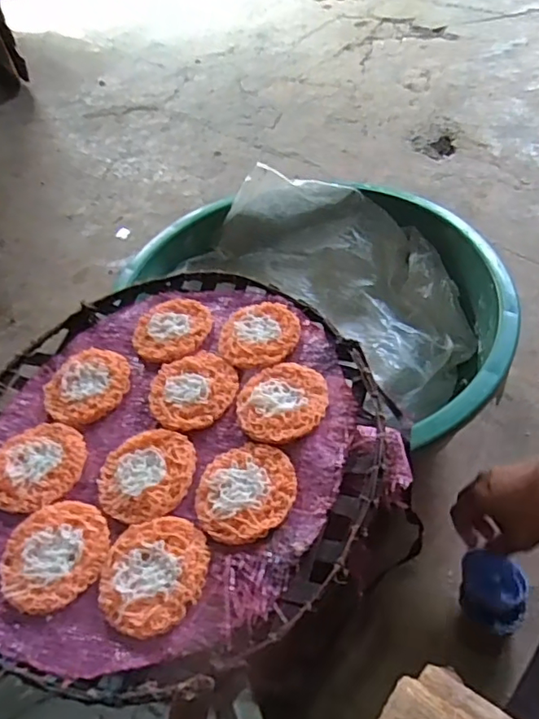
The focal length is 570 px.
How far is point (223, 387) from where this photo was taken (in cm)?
53.5

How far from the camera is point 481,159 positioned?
108.2 centimetres

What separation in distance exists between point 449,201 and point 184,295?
2.058 ft

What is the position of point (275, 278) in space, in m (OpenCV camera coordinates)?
(0.011, -0.115, 0.767)

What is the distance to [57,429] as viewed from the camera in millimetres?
552

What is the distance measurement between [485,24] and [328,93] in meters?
0.551

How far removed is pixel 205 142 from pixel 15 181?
1.355ft

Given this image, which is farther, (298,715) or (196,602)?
(298,715)

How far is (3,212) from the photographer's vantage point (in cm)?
116.5

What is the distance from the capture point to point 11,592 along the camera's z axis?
0.465 m

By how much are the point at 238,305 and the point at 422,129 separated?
805mm

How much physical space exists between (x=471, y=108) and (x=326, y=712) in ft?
3.781

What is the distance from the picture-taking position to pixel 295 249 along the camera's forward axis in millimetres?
770

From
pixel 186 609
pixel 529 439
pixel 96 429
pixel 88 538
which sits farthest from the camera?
pixel 529 439

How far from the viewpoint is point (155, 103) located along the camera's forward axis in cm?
139.2

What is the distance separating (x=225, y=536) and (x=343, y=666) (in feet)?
0.762

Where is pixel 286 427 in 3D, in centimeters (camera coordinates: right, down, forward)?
(1.6, 5.5, 49.1)

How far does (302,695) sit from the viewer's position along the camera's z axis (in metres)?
0.559

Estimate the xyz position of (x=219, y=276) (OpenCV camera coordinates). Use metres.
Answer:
(-0.053, -0.095, 0.631)

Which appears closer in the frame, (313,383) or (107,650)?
(107,650)

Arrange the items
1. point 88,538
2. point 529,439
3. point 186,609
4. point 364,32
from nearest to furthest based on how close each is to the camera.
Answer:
point 186,609
point 88,538
point 529,439
point 364,32

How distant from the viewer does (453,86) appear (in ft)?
4.125

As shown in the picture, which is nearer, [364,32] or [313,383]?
[313,383]
